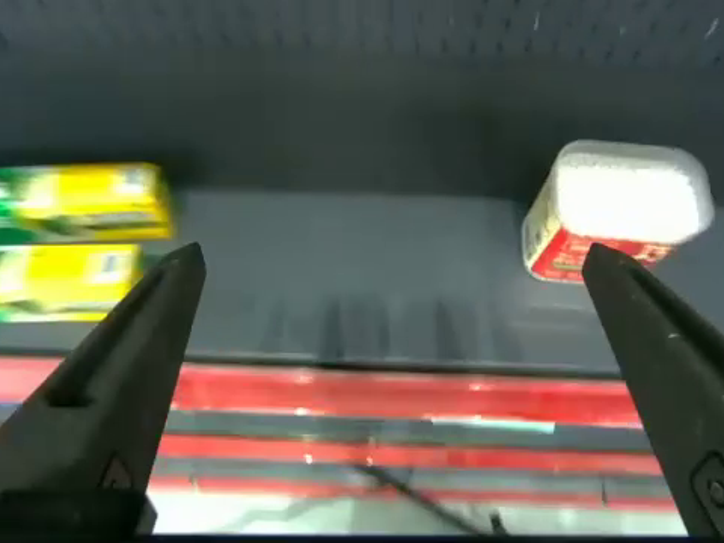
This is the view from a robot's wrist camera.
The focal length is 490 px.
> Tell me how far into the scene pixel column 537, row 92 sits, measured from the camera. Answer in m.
0.45 metres
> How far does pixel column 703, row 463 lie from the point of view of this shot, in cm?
8 centimetres
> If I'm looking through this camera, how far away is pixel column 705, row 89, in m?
0.45 metres
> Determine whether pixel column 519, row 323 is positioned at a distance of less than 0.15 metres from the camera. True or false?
False
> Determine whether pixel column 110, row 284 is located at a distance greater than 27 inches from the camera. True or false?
False
